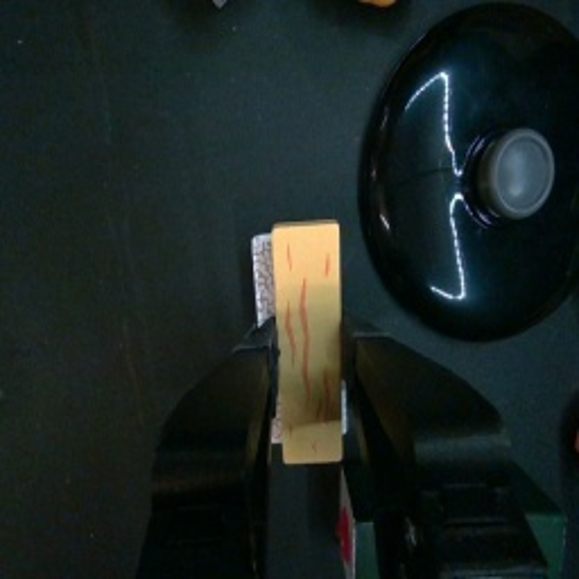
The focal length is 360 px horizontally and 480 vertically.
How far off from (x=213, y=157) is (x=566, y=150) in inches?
6.46

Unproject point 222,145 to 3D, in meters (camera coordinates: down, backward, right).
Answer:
(-0.052, -0.171, -0.032)

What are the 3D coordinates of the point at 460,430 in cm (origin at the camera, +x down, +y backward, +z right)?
(2.2, -7.2, 3.5)

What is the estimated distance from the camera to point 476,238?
165 millimetres

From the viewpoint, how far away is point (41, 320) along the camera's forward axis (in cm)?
17.6

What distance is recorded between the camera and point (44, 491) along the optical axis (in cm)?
18.1

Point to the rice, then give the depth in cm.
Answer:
(263, 279), 15.9 cm

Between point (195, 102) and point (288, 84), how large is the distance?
0.148 feet

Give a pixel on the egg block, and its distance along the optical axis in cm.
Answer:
[306, 342], 13.0 cm

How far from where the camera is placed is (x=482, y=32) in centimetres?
16.0

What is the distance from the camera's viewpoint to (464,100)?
15.9 centimetres

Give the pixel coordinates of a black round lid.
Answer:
[485, 179]

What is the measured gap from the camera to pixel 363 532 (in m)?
0.150

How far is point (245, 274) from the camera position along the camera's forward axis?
175mm

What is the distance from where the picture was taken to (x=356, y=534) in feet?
0.493

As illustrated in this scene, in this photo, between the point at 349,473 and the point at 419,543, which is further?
the point at 349,473

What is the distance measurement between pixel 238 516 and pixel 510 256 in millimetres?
156

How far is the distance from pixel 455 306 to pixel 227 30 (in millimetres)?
148

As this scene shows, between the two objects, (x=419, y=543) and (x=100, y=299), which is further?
(x=100, y=299)
